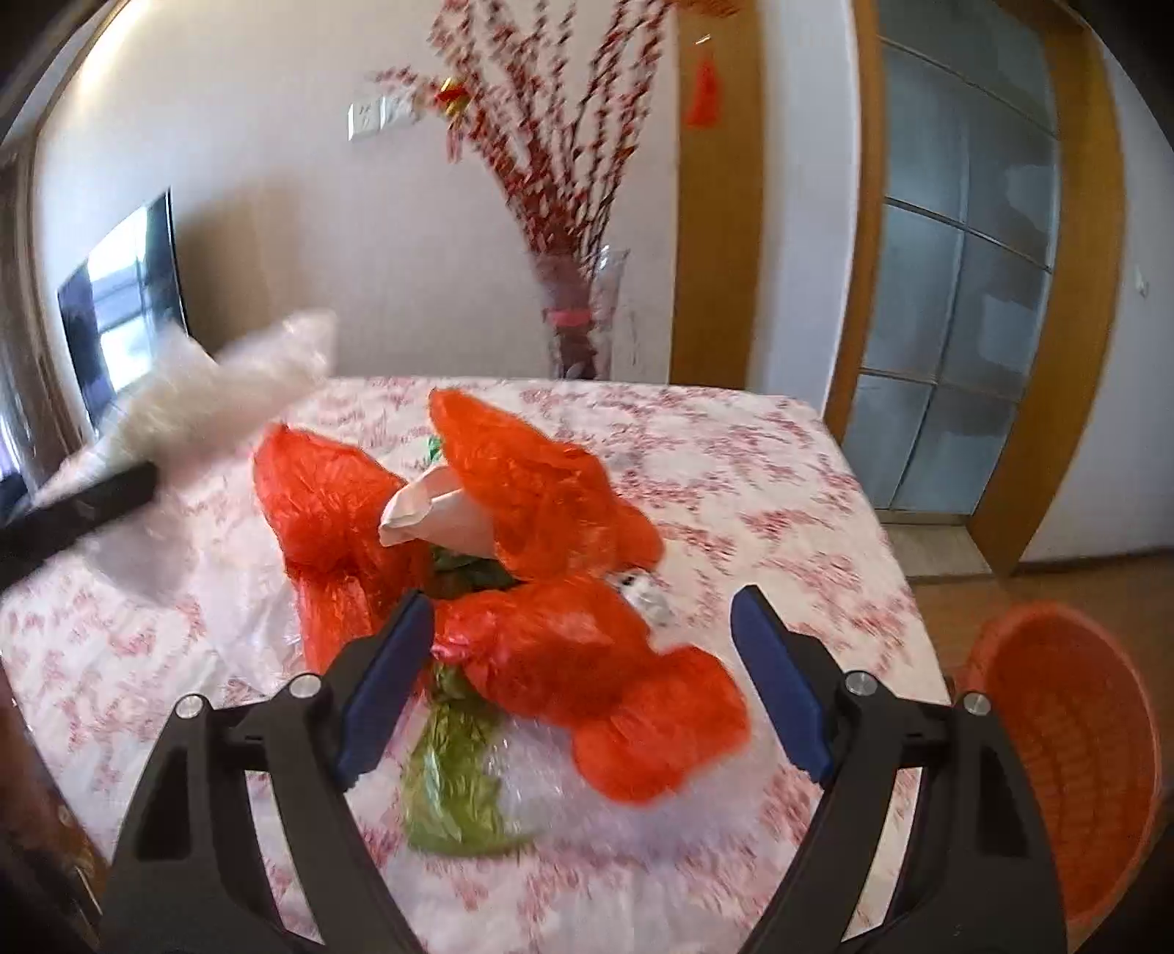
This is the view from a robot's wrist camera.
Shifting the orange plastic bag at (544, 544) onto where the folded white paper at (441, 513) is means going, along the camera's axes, 4.3 centimeters to the left, 1.5 centimeters up and 1.8 centimeters back.
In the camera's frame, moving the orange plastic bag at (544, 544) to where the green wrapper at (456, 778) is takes 3.5 centimeters to the left, 9.6 centimeters down and 5.3 centimeters back.
